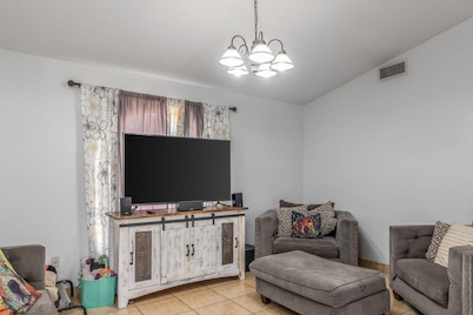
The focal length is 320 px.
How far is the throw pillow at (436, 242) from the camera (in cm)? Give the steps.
Edge pixels: (443, 221), (427, 259)
Real size: about 37.3 cm
Apparent size = sqrt((443 - 427)^2 + (259 - 221)^2) = 41 px
Distance from the camera = focal length * real size / apparent size = 320 * 37.3 / 41 = 291.1 cm
